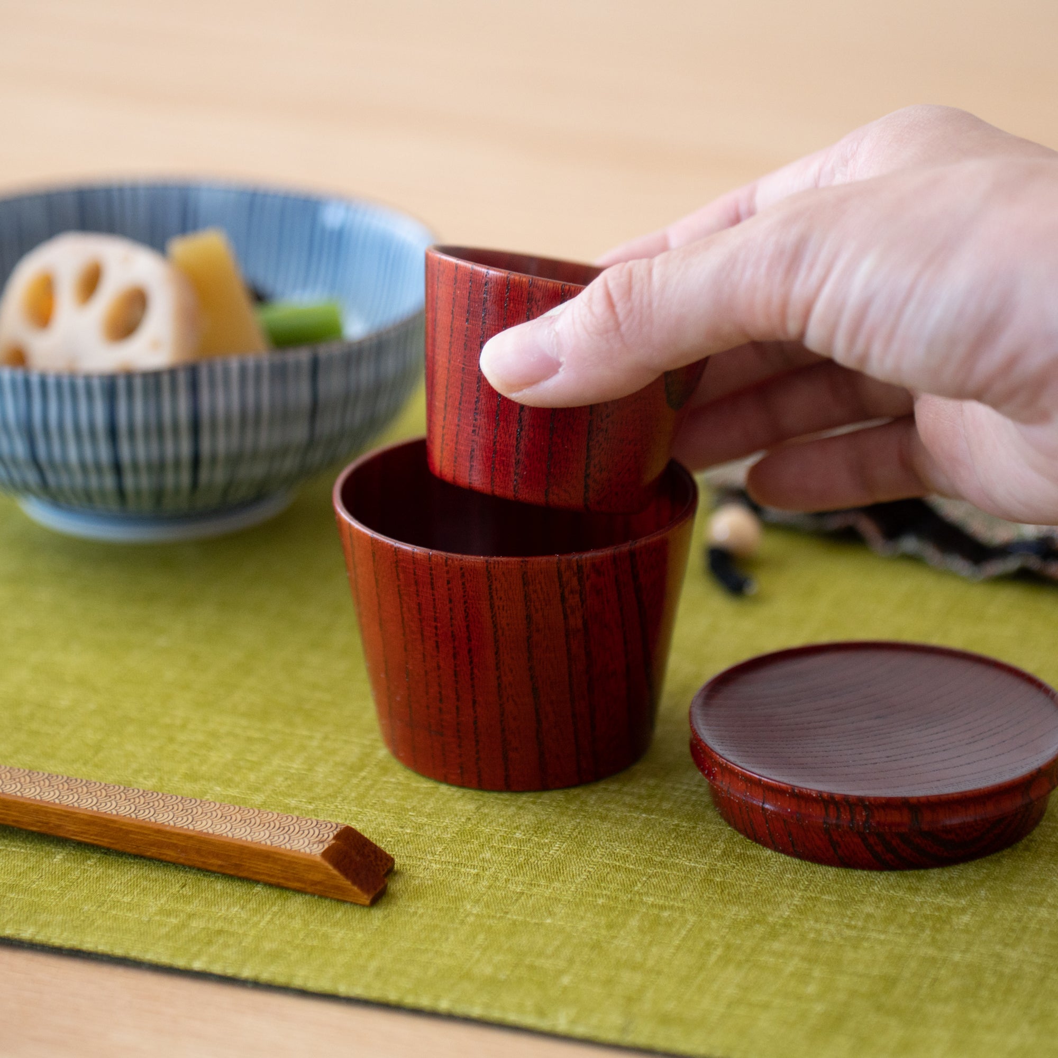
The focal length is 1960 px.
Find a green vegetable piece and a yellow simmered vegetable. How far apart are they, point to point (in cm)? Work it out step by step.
Green vegetable piece: at (299, 321), depth ~ 49.7 cm
Yellow simmered vegetable: at (218, 293), depth ~ 45.0 cm
Offset across the image ~ 1.3 cm
Depth offset = 49.7 - 45.0 = 4.7 cm
Distance = sqrt(offset across the image**2 + depth offset**2) = sqrt(1.3**2 + 4.7**2) = 4.9 cm
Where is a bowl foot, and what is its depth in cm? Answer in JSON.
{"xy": [153, 522], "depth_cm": 45.4}
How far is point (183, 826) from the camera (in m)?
0.333
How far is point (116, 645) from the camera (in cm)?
40.6
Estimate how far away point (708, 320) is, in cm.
32.1
